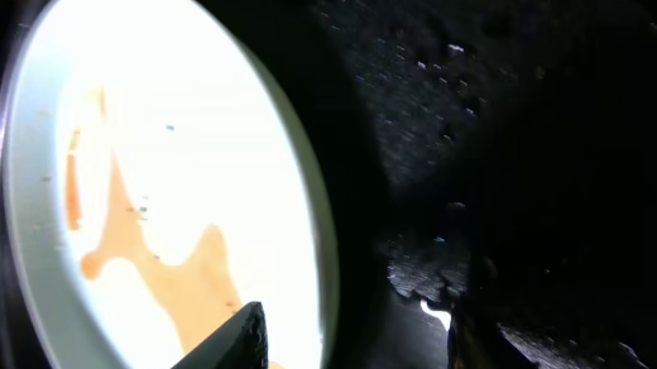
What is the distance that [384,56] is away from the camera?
0.356 ft

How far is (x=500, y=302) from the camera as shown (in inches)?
3.84

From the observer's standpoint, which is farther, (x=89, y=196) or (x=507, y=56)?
(x=89, y=196)

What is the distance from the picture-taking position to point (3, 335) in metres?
0.25

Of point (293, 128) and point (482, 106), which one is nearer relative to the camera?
point (482, 106)

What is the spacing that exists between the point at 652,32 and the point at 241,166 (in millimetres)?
106

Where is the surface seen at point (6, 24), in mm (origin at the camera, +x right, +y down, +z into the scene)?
(-178, -89, 237)

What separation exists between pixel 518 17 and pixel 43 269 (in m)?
0.22

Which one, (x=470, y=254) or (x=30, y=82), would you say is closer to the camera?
(x=470, y=254)

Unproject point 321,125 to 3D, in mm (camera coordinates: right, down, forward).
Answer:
(-2, -17, 123)

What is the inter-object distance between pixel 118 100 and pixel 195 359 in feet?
0.40

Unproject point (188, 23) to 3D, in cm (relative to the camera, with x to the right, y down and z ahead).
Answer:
(-4.2, -4.9, 12.7)

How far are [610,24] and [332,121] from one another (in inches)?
2.78

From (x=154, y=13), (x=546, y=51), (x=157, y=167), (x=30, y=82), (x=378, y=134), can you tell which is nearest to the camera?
(x=546, y=51)

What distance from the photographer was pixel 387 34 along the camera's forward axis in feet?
0.35

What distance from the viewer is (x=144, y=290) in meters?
0.17

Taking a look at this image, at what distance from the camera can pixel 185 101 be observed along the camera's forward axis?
13.7cm

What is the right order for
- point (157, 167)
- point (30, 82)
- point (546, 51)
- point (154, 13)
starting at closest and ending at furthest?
point (546, 51) < point (154, 13) < point (157, 167) < point (30, 82)

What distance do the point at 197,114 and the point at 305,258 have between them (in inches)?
2.30

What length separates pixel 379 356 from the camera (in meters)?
0.12

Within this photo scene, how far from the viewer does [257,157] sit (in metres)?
0.12

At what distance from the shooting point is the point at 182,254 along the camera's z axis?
0.501 ft

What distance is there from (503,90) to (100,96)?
0.15 m
